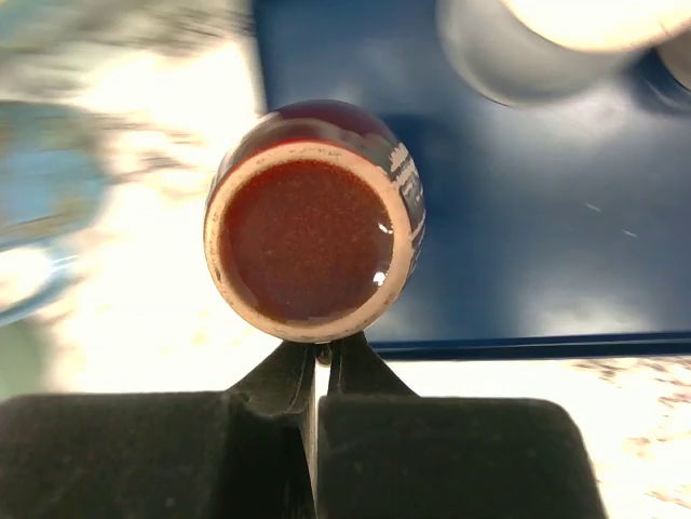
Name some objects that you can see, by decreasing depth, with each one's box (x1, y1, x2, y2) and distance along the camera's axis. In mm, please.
green cup: [0, 320, 49, 401]; 325 mm
light blue mug: [0, 102, 106, 327]; 239 mm
blue tray: [254, 0, 691, 358]; 213 mm

